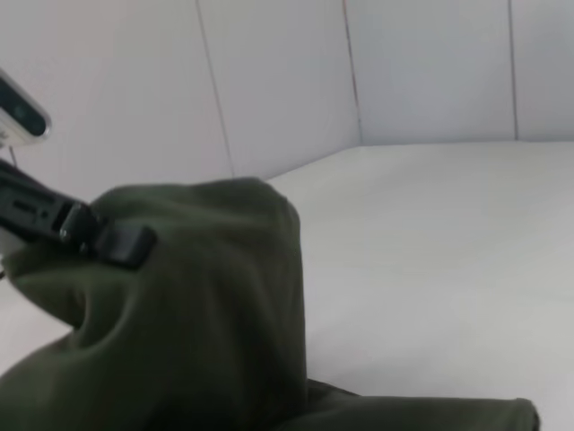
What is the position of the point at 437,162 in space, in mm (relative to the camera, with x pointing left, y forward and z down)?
(-266, 1001, -102)

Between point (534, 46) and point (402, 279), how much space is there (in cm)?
61.6

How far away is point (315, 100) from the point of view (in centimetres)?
119.7

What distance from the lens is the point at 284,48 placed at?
1.123 meters

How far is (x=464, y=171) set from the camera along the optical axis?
89.6 centimetres

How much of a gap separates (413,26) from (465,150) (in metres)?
0.273

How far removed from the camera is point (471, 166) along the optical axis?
91.9 cm

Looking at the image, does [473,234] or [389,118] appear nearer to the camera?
[473,234]

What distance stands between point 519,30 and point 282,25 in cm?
44.9

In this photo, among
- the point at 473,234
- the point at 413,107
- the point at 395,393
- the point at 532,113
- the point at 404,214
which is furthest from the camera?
the point at 413,107

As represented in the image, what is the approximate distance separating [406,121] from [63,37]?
0.695m

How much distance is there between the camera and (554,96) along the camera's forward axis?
946 millimetres

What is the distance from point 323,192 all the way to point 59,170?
427 mm

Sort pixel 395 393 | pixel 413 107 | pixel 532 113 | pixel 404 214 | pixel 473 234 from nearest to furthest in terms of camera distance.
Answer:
pixel 395 393
pixel 473 234
pixel 404 214
pixel 532 113
pixel 413 107

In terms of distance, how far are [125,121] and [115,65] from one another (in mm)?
91

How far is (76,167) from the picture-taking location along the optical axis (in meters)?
0.869

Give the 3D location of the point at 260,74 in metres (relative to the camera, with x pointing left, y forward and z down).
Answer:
(0.063, 1.092, -0.286)

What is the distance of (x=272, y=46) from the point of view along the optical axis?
110.2 cm

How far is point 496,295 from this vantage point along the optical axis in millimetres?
471

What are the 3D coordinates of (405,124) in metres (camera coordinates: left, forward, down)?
(-0.248, 1.189, -0.203)

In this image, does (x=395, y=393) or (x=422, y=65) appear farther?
(x=422, y=65)

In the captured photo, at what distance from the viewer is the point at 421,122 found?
115.7cm

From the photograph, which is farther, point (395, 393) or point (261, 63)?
point (261, 63)
